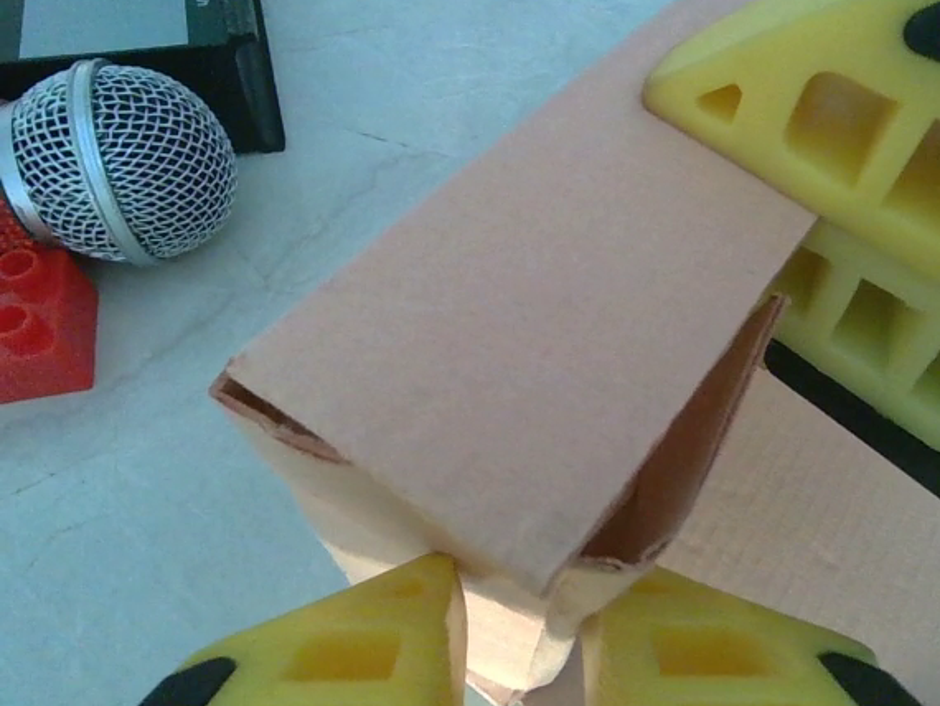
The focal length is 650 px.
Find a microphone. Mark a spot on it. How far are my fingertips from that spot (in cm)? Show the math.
Where the fingertips would meet: pixel (523, 592), depth ≈ 9.3 cm
Microphone: pixel (119, 172), depth ≈ 14.9 cm
Forward = object depth - fingertip depth = 14.9 - 9.3 = 5.6 cm
Right of the fingertips ≈ -9.3 cm
Down from the fingertips ≈ -7.6 cm
Total distance = sqrt(forward^2 + right^2 + down^2) = sqrt(5.6^2 + (-9.3)^2 + (-7.6)^2) = 13.3 cm
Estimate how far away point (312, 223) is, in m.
0.199
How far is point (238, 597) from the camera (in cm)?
14.4
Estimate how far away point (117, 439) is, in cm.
15.9
